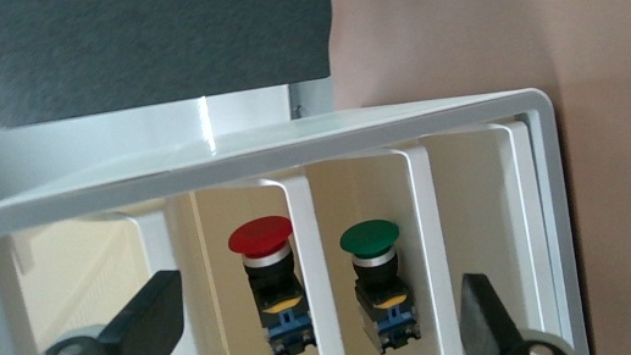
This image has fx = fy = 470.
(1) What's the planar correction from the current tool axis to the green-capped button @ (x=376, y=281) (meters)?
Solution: right by 0.026 m; down by 0.052 m
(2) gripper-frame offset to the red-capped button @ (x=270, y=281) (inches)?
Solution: left by 1.4 in; down by 1.6 in; forward by 4.1 in
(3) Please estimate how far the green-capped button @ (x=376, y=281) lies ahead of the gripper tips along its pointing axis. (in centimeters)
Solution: 13.2 cm
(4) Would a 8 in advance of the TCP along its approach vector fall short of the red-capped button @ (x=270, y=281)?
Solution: no
